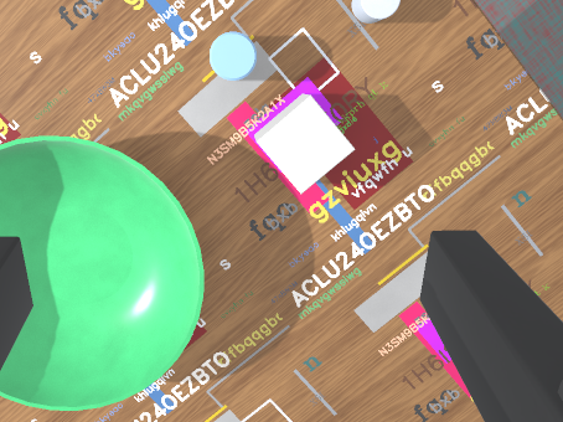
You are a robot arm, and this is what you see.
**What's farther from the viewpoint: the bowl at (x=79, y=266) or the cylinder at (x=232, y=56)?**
the bowl

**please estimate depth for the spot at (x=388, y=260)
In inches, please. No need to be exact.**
17 inches

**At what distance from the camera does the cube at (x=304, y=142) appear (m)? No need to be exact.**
0.36 meters

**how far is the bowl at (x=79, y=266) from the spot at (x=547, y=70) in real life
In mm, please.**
1125 millimeters

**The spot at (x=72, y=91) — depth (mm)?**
380 millimeters

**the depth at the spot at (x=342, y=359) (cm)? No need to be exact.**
45 centimeters

